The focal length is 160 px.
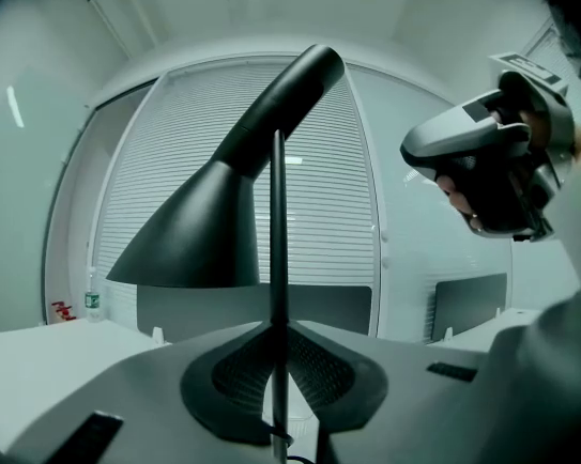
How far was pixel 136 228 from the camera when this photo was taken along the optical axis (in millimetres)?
473

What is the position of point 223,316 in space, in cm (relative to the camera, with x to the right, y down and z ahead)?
(-20.2, 25.9, 42.6)

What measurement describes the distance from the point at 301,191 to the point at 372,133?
1.566 feet

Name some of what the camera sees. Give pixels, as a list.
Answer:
- shade [199, 237]

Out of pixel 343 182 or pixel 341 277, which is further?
pixel 343 182

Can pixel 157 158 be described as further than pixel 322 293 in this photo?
Yes

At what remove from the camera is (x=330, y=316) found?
0.44 meters

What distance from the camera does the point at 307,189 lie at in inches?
22.14

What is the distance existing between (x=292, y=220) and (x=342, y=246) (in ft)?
0.62

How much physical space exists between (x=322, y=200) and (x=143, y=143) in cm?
87.1

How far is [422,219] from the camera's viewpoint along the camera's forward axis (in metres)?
0.59

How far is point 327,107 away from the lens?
66.6 cm

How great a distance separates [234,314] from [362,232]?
0.50 m

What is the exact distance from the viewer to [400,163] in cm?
63.4

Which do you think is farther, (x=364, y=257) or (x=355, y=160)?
(x=355, y=160)

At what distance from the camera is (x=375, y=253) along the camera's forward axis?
53.3cm

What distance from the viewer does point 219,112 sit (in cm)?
61.5

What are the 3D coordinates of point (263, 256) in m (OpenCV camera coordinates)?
(-0.082, 0.074, 0.485)
